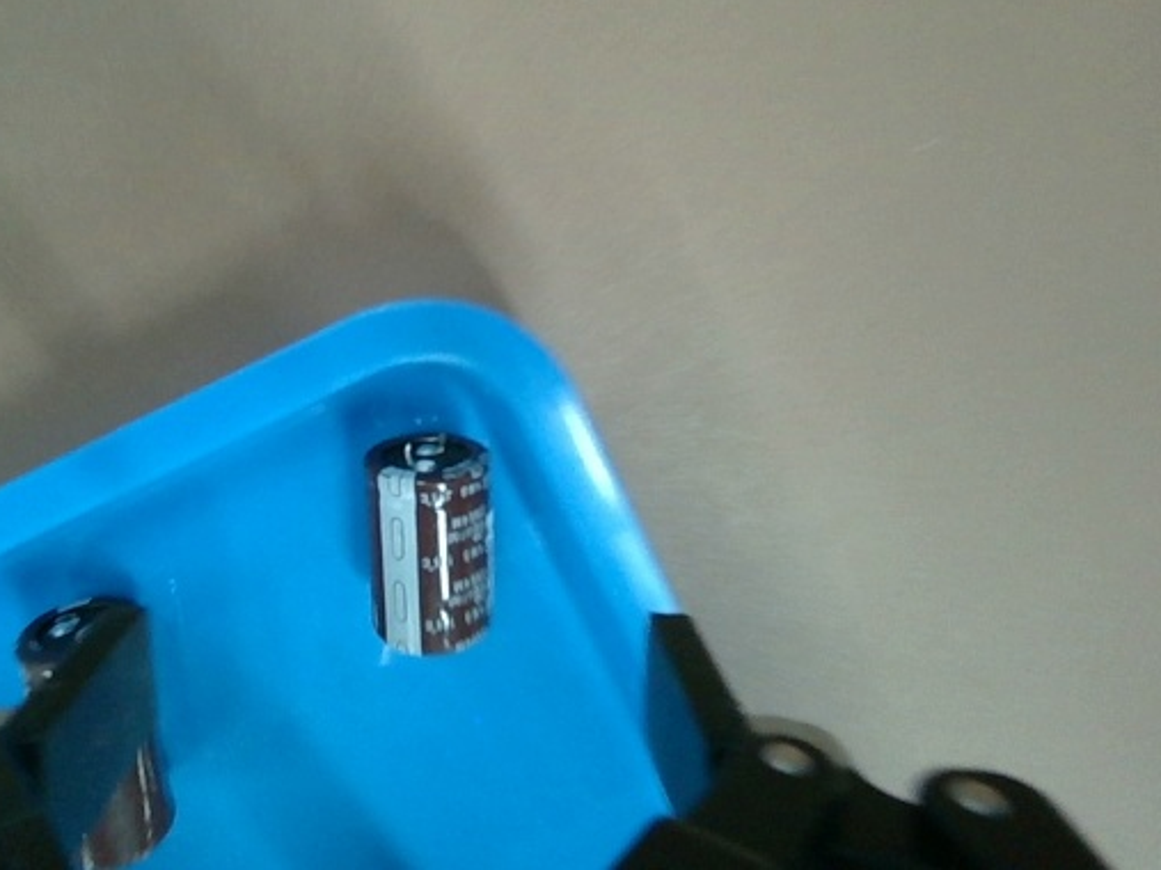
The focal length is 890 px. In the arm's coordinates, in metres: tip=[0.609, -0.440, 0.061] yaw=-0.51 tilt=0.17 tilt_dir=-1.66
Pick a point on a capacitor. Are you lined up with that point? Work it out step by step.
Capacitor: at (429, 479)
Where the gripper would land: (396, 556)
Error right in the picture ≈ 0.008 m
Error up in the picture ≈ 0.019 m
Picture right, in the arm's axes = (cos(yaw), sin(yaw)) = (cos(-0.51), sin(-0.51)) = (0.873, -0.488)
Picture up, in the arm's axes = (-sin(yaw), cos(yaw)) = (0.488, 0.873)
Move = error right × picture right + error up × picture up = 0.008 × (0.873, -0.488) + 0.019 × (0.488, 0.873) = (0.016, 0.013) m
Goal = tip + move = (0.609, -0.440) + (0.016, 0.013) = (0.625, -0.427) m
Length of the move = √(0.016² + 0.013²) = 0.021 m
Lined up (within 0.02 m)? 0.021 ≥ 0.02, so no
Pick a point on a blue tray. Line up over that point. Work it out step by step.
Blue tray: at (321, 749)
Where the gripper would land: (396, 556)
Error right in the picture ≈ -0.023 m
Error up in the picture ≈ -0.070 m
Picture right, in the arm's axes = (cos(yaw), sin(yaw)) = (cos(-0.51), sin(-0.51)) = (0.873, -0.488)
Picture up, in the arm's axes = (-sin(yaw), cos(yaw)) = (0.488, 0.873)
Move = error right × picture right + error up × picture up = -0.023 × (0.873, -0.488) + (-0.070) × (0.488, 0.873) = (-0.054, -0.050) m
Goal = tip + move = (0.609, -0.440) + (-0.054, -0.050) = (0.555, -0.490) m
Length of the move = √((-0.054)² + (-0.050)²) = 0.074 m
Lined up already (within 0.02 m)? 0.074 ≥ 0.02, so no
